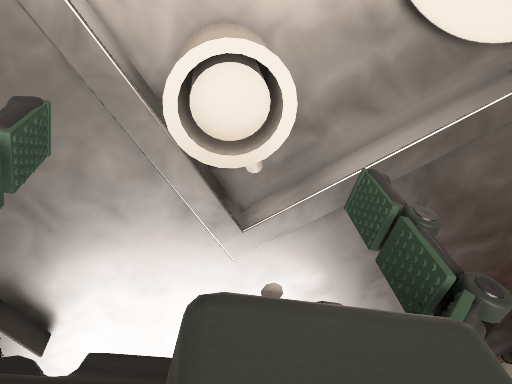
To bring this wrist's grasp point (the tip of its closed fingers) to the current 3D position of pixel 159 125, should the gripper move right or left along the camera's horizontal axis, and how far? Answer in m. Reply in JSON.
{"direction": "left", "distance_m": 0.066}

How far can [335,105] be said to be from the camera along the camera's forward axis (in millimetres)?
371

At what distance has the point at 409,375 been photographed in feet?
0.102

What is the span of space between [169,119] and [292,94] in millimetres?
90

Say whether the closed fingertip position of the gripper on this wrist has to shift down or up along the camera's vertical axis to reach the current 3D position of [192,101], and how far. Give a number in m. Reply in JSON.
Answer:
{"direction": "up", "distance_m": 0.052}

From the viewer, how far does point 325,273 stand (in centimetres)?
49.3

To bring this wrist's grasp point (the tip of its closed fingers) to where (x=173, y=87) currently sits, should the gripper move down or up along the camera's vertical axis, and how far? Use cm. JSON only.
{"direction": "up", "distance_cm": 5.7}

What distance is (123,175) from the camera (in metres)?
0.387

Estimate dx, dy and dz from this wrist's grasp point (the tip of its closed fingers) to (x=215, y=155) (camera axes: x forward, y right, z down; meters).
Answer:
(0.116, -0.013, -0.014)

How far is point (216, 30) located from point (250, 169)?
0.113 m

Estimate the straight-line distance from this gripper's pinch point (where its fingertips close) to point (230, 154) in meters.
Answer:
0.120

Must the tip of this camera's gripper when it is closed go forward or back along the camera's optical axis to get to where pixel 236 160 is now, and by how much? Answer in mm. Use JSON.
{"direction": "forward", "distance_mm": 119}

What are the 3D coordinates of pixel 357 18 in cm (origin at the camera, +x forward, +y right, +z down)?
(33.0, 9.0, -15.3)

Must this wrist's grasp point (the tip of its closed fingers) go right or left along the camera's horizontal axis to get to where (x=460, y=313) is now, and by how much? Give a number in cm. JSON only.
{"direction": "right", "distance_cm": 7.6}

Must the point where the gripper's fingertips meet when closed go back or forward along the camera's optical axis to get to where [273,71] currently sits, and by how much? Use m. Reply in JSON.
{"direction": "forward", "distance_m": 0.087}

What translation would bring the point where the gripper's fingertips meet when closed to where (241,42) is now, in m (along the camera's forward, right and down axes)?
(0.074, 0.009, -0.084)

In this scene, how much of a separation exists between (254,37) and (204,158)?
102 mm

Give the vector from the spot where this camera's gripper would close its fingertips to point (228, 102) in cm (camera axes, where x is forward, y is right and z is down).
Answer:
(10.6, -0.2, -5.2)

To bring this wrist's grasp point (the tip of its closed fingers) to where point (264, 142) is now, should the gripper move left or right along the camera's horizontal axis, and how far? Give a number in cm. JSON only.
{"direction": "right", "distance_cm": 2.5}

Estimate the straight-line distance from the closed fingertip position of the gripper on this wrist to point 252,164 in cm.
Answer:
12.3
